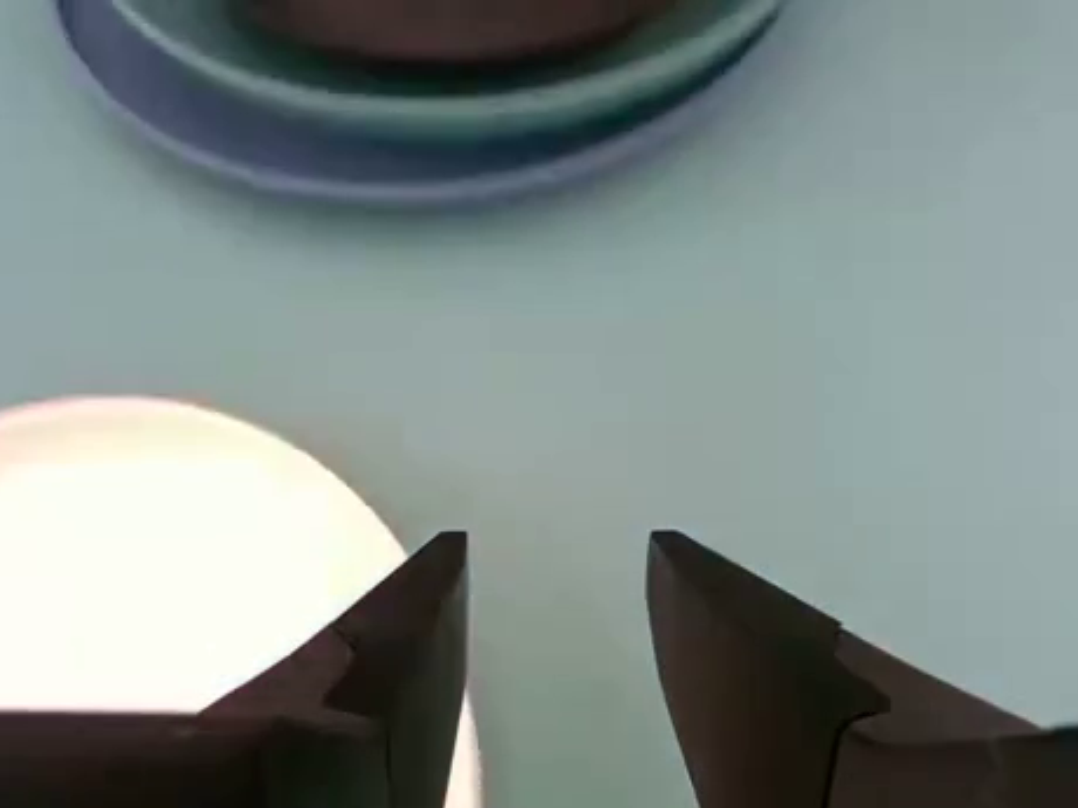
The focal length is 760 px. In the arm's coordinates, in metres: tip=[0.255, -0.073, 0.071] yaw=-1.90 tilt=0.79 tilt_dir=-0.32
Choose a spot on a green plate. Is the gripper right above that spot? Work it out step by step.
Green plate: pixel (448, 106)
Spot straight below the gripper: (531, 653)
Error right in the image: about -0.022 m
Error up in the image: about 0.147 m
Image right, in the arm's axes = (cos(yaw), sin(yaw)) = (cos(-1.90), sin(-1.90)) = (-0.323, -0.946)
Image up, in the arm's axes = (-sin(yaw), cos(yaw)) = (0.946, -0.323)
Move = error right * image right + error up * image up = -0.022 * (-0.323, -0.946) + 0.147 * (0.946, -0.323) = (0.146, -0.027) m
Goal = tip + move = (0.255, -0.073) + (0.146, -0.027) = (0.401, -0.100) m
Distance to move = sqrt(0.146^2 + (-0.027)^2) = 0.148 m
Lined up (within 0.02 m)? 0.148 >= 0.02, so no
